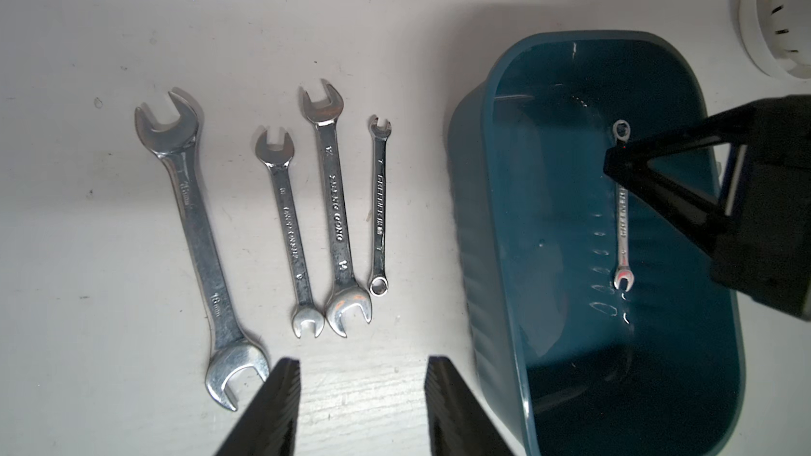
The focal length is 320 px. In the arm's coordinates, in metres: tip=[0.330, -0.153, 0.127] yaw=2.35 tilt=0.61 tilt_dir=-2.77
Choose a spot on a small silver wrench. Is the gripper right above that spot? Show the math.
Small silver wrench: at (621, 223)
Where the gripper would land: (318, 288)
Offset right in the image ≈ 0.235 m
Offset up in the image ≈ 0.037 m
Image right, in the arm's axes = (cos(yaw), sin(yaw)) = (cos(2.35), sin(2.35)) = (-0.703, 0.711)
Image up, in the arm's axes = (-sin(yaw), cos(yaw)) = (-0.711, -0.703)
Move = offset right · image right + offset up · image up = 0.235 · (-0.703, 0.711) + 0.037 · (-0.711, -0.703) = (-0.192, 0.141) m
Target = tip + move = (0.330, -0.153) + (-0.192, 0.141) = (0.138, -0.012) m
Distance to move = √((-0.192)² + 0.141²) = 0.238 m
Lined up (within 0.02 m)? 0.238 ≥ 0.02, so no
